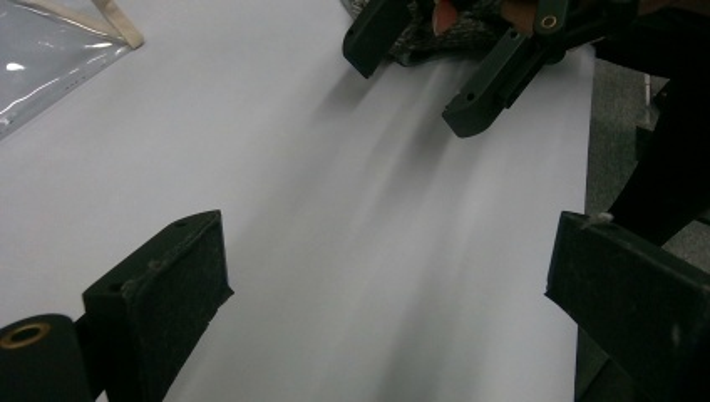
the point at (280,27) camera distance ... 26.2cm
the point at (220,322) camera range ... 15.1cm
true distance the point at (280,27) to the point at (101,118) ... 13.3cm
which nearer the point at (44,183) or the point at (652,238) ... The point at (44,183)
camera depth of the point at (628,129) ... 118.1cm
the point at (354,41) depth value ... 17.6cm
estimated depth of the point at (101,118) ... 20.3cm
